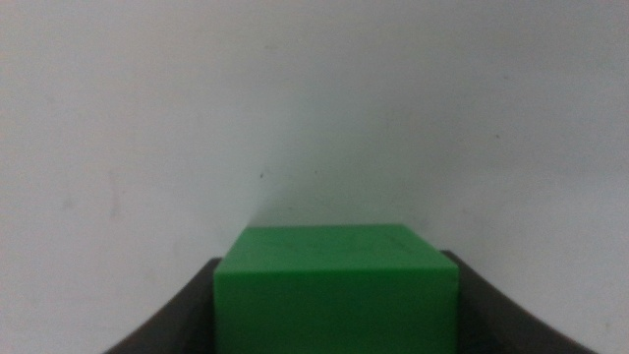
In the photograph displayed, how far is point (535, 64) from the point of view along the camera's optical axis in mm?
138

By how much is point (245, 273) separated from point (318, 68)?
0.07 meters

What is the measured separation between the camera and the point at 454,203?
13.9cm

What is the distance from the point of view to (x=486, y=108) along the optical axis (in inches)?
5.44

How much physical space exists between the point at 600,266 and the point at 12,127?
0.614 ft

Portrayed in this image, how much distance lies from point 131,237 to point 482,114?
0.376 feet

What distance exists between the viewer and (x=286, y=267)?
9.5 centimetres

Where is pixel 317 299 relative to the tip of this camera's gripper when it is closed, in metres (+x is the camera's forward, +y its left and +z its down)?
(-0.026, 0.004, -0.004)

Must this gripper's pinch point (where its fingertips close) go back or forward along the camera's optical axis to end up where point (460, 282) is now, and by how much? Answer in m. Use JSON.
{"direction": "back", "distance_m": 0.022}

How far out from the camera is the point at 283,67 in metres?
0.14

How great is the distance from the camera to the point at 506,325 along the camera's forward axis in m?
0.08

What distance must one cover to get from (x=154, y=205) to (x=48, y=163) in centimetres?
3.4

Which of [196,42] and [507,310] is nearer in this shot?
[507,310]

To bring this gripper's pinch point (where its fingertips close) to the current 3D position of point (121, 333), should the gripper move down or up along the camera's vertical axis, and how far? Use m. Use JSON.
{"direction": "down", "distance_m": 0.019}

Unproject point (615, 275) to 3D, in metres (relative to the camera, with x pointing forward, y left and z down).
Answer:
(0.143, -0.095, 0.031)

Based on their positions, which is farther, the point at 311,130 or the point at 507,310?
the point at 311,130

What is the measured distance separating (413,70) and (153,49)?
7.9 cm

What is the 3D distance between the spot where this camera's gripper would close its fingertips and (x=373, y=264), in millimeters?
25

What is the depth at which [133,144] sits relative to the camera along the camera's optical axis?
135mm

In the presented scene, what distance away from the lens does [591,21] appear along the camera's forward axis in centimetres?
13.8

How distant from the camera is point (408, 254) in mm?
108

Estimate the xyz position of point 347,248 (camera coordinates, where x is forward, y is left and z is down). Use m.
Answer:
(0.111, -0.007, 0.017)

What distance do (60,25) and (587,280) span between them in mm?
180

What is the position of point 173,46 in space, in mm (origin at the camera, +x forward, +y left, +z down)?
(134, 44, -40)
